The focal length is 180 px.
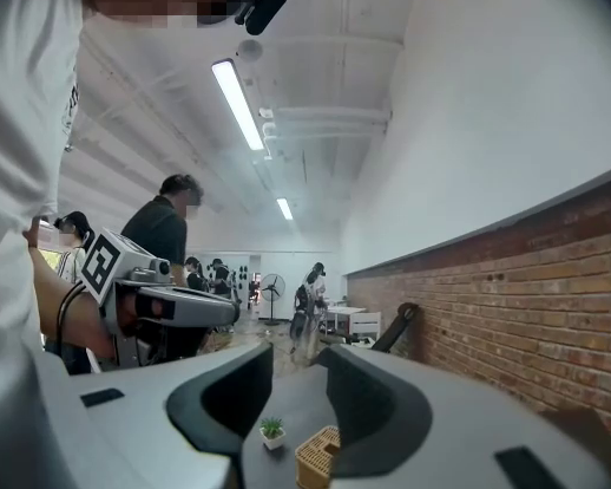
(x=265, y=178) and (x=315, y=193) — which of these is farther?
(x=315, y=193)

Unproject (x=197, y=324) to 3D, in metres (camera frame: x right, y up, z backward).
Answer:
(-0.108, -0.078, -0.150)

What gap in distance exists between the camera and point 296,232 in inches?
216.40

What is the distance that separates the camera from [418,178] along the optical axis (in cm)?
118.8

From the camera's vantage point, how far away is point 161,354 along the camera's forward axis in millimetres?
163

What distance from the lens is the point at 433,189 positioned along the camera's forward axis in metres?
1.011

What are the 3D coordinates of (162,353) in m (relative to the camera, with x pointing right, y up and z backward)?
(-0.184, -0.137, -0.165)

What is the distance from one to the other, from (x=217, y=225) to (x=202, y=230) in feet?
2.028

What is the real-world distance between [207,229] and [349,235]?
4.696 m

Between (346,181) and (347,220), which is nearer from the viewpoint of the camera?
(346,181)

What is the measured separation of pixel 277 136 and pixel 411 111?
4.431ft

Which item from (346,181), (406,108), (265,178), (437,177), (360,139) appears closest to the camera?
(437,177)

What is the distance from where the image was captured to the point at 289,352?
2.732m

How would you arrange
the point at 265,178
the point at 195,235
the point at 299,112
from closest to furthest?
1. the point at 299,112
2. the point at 265,178
3. the point at 195,235

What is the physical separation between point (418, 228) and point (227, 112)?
109.19 inches

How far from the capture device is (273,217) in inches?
221.49

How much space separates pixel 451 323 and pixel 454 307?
0.354 ft

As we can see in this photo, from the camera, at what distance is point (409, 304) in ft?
4.589

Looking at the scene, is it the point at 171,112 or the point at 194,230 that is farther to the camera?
the point at 194,230

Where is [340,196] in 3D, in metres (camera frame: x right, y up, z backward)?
(0.811, 1.119, -4.090)

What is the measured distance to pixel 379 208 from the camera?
210.1cm

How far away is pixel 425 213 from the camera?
1.124 meters

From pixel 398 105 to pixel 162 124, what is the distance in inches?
124.91
